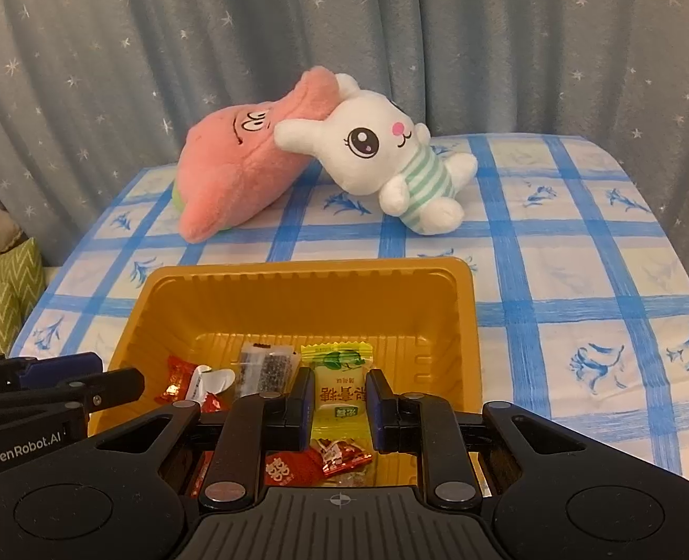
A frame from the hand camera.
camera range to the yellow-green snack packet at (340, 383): 14.0 cm
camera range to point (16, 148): 68.5 cm
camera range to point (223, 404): 27.6 cm
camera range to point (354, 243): 40.7 cm
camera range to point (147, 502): 4.9 cm
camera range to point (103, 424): 23.4 cm
